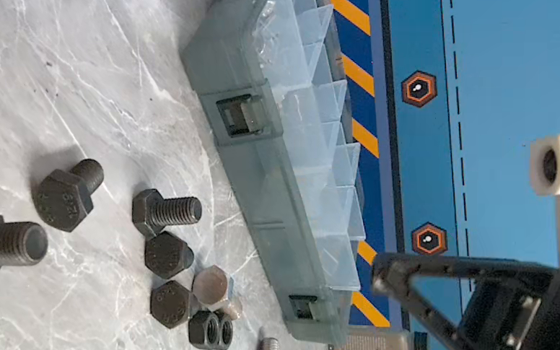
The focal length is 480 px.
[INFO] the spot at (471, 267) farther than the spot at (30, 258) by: 0.156 metres
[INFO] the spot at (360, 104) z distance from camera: 0.771 metres
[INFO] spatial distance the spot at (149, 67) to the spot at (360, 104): 0.529 metres
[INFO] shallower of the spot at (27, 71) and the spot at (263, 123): The spot at (27, 71)
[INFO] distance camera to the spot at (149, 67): 0.276 metres
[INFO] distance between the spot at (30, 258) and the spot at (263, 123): 0.206 metres
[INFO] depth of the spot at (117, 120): 0.243 metres
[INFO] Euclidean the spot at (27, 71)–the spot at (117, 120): 0.061 metres
